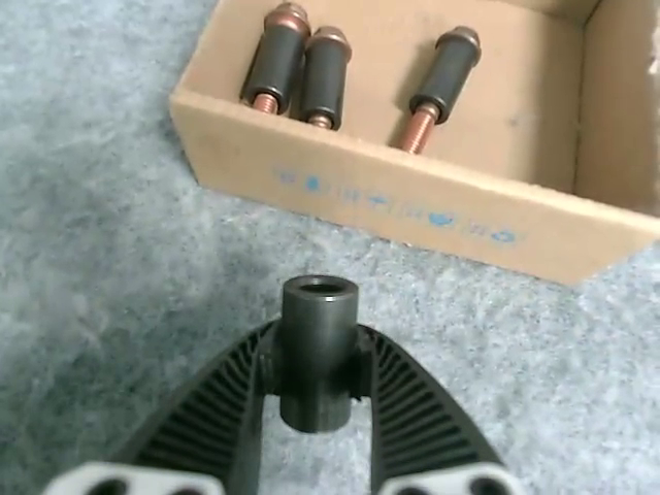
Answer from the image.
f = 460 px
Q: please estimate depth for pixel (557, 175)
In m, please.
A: 0.20
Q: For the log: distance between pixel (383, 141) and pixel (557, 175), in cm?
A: 8
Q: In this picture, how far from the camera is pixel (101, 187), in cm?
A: 18
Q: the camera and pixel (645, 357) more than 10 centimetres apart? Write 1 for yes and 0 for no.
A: 1
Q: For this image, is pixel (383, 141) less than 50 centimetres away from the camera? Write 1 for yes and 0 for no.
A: 1
